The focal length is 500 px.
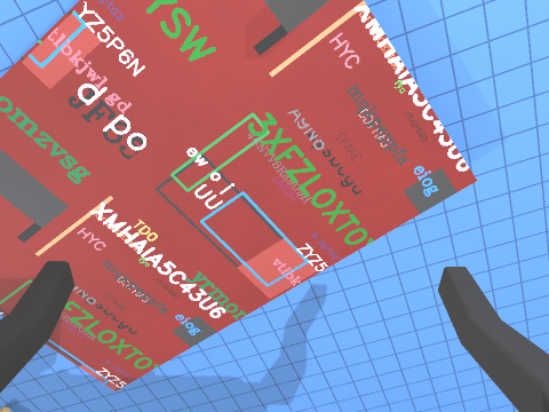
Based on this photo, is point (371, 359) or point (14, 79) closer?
point (14, 79)

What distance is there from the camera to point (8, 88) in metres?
0.153

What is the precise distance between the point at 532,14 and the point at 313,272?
11.5 cm

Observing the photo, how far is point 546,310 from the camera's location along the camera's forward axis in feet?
0.741

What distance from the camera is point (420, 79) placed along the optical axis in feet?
0.545

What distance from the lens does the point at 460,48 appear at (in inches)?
6.35

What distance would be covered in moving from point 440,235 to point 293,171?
7.1cm

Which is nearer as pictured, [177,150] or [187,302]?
[177,150]

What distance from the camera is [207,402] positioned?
0.833 ft

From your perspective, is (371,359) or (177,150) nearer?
(177,150)

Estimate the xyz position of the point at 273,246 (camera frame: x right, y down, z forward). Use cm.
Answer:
(0.0, 1.5, 18.9)

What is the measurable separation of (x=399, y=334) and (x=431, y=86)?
118 millimetres

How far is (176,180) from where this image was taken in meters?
0.172

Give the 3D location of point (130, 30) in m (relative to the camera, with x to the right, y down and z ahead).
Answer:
(-0.042, -0.052, 0.145)

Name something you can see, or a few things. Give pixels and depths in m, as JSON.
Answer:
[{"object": "book", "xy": [177, 168], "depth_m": 0.170}]

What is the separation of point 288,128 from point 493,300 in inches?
5.02

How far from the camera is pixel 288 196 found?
17.7 cm

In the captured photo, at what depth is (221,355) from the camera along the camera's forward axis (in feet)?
0.772
